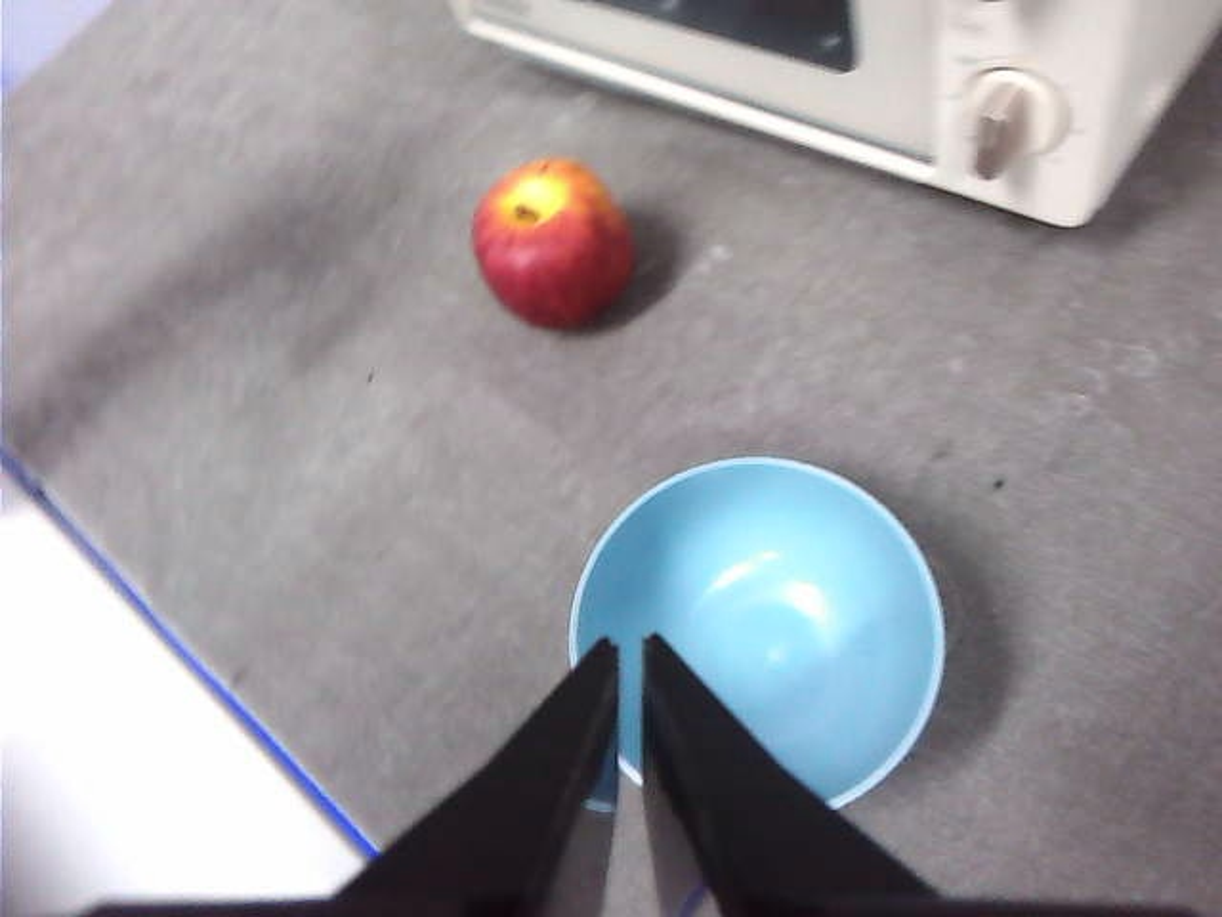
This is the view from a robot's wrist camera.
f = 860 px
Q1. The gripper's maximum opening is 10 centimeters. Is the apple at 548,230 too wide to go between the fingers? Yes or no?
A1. no

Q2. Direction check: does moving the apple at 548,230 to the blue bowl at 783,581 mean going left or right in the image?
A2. right

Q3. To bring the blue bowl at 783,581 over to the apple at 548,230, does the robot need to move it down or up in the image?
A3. up

